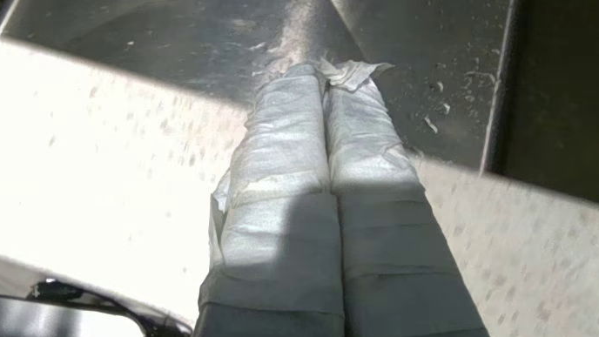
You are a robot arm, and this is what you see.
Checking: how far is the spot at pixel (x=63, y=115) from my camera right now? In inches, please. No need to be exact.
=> 10 inches
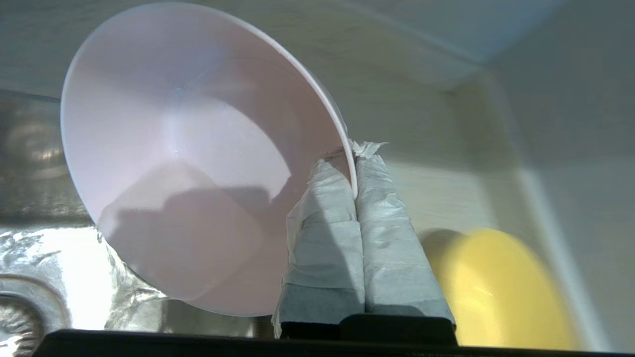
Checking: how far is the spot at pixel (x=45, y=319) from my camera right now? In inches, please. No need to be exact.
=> 12 inches
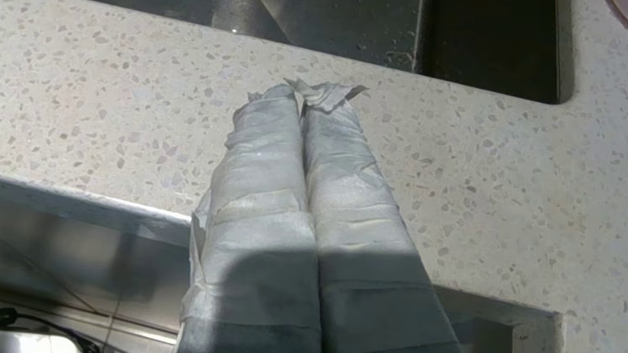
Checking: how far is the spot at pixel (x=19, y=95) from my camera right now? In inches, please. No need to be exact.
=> 9 inches
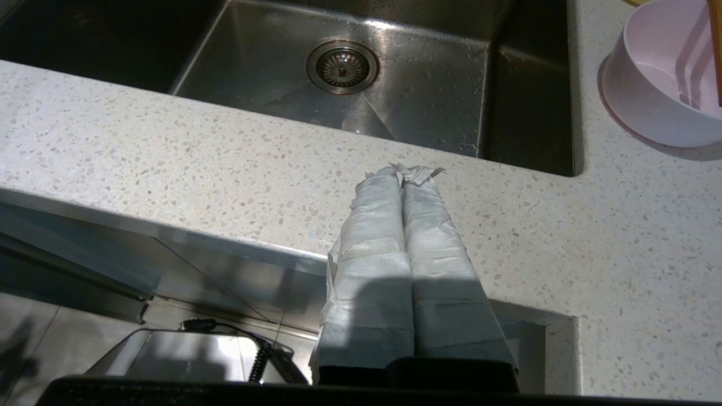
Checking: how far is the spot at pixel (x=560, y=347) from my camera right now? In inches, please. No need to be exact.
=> 9 inches
